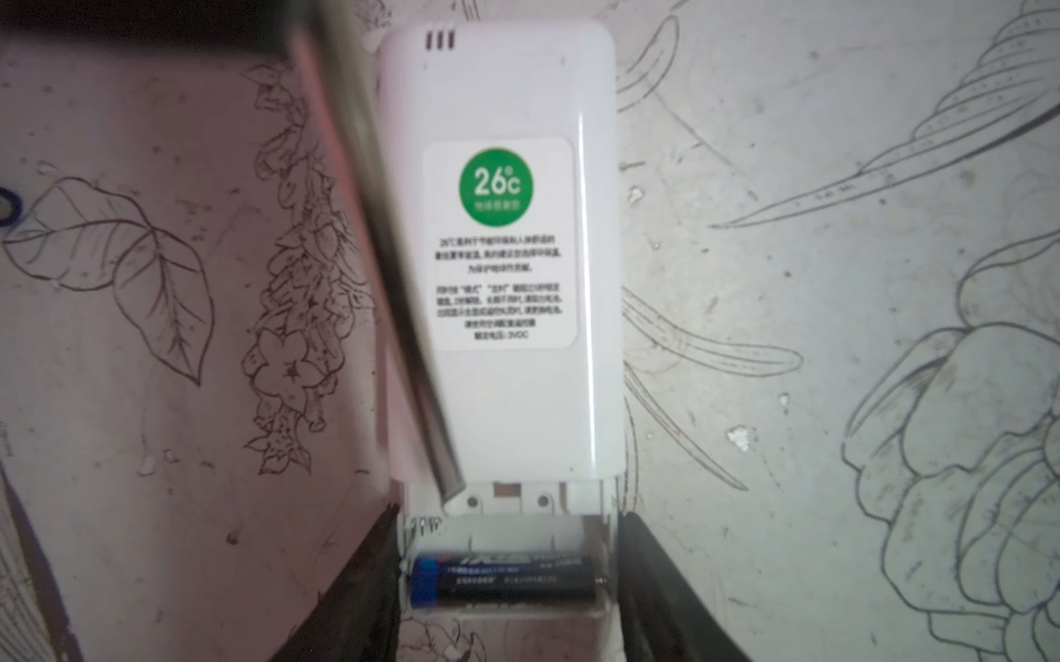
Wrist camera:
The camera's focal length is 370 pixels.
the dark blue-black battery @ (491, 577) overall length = 0.04 m
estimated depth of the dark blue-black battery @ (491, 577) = 0.09 m
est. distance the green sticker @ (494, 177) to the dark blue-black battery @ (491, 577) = 0.08 m
